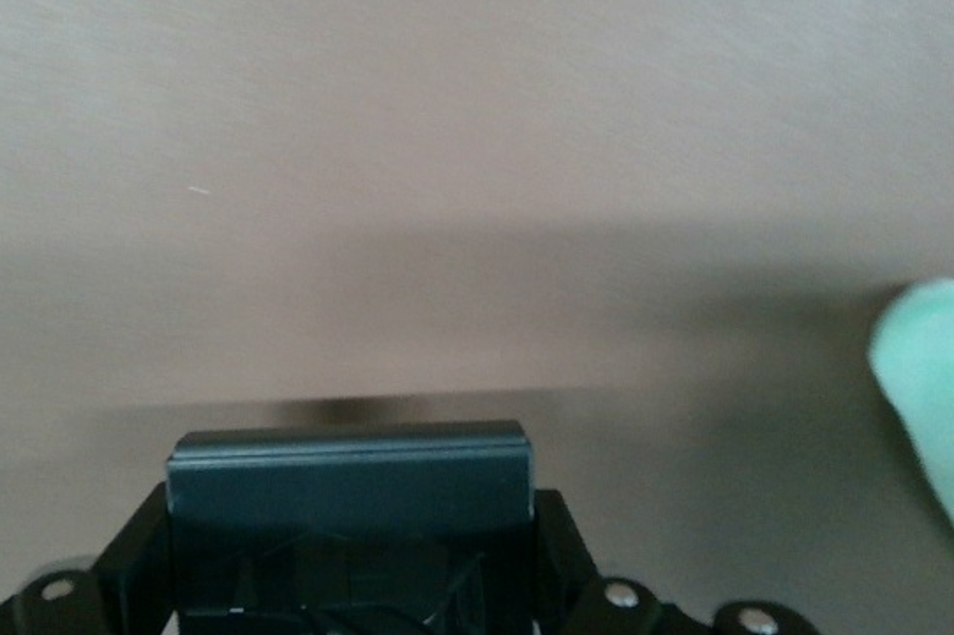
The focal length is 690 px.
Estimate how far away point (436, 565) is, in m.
0.14
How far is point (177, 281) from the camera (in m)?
0.18
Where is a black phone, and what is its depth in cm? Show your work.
Location: (350, 503)
Edges: (173, 553), (531, 553)
Apparent size = 531 - 173 = 358 px
Real size ≈ 7.1 cm
Distance = focal length × real size / apparent size = 690 × 7.1 / 358 = 13.7 cm
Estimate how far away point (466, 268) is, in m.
0.18
